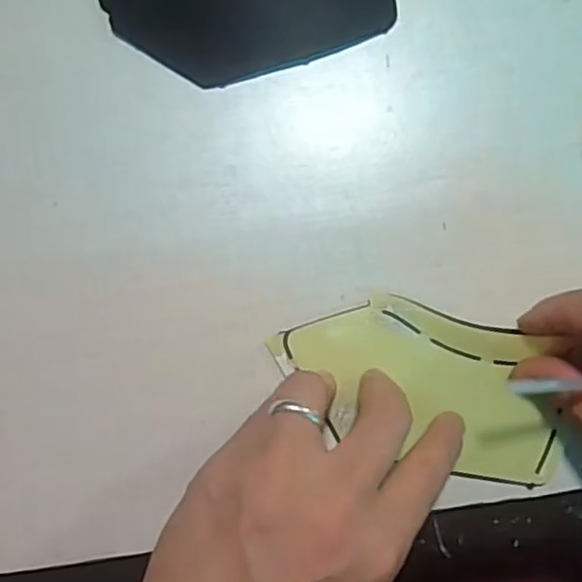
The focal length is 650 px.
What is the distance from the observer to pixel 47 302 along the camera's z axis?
31.2cm

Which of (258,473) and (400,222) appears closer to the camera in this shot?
(258,473)

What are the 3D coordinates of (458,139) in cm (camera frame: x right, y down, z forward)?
(7.9, -7.2, 30.6)

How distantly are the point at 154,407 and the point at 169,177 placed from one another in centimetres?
10.8

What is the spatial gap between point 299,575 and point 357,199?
0.17 meters

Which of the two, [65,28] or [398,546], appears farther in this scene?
[65,28]

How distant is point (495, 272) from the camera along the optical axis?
0.985 ft

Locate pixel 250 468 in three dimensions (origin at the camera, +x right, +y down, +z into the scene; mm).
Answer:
(-14, 60, 223)

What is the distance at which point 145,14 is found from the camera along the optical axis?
0.31 m

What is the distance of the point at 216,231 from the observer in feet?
1.01

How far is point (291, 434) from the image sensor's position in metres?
0.23

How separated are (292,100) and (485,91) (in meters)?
0.09

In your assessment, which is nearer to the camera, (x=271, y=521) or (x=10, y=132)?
(x=271, y=521)

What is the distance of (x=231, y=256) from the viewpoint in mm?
306

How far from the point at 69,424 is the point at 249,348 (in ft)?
0.30

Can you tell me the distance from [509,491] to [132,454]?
171mm

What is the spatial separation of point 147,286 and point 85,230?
1.56 inches

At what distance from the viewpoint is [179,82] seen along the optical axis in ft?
1.03

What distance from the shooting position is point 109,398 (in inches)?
12.03

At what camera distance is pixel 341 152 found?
308mm

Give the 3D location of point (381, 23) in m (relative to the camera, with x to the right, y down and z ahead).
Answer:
(0.044, -0.128, 0.310)
